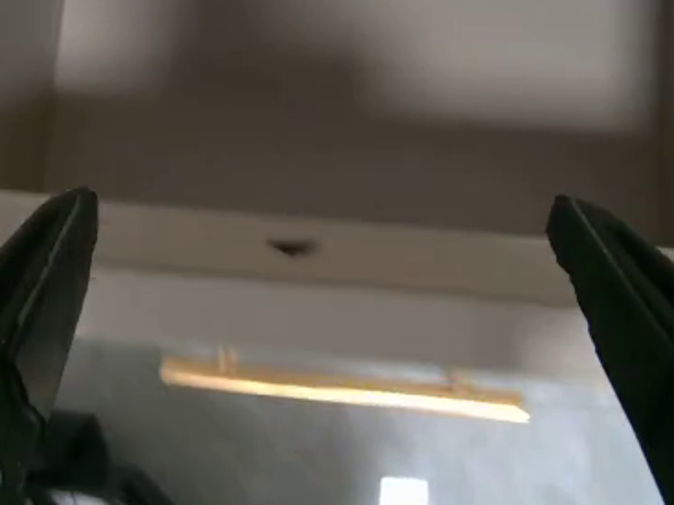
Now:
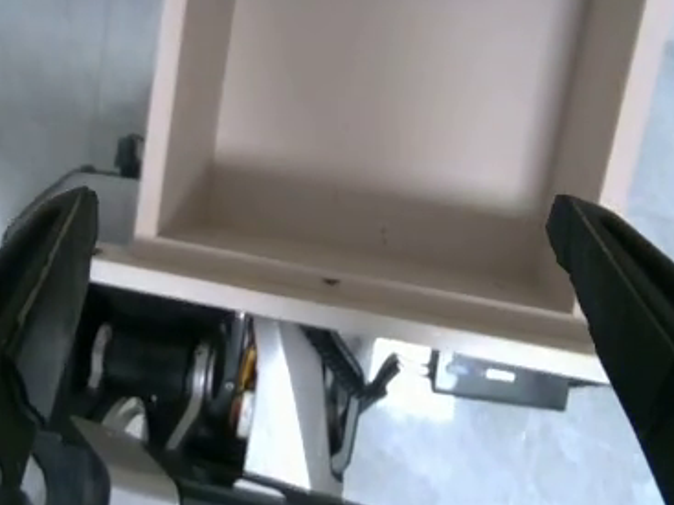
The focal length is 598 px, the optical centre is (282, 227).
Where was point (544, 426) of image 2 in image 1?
out of view
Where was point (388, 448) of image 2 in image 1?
out of view
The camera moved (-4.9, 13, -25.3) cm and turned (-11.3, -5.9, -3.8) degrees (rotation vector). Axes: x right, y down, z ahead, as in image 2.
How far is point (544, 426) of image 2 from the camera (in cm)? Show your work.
Same point in image 1: out of view, so can't triangulate
Depth ≈ 94.5 cm
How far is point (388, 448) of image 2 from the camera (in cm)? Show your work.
Same point in image 1: out of view, so can't triangulate
Depth ≈ 97.5 cm
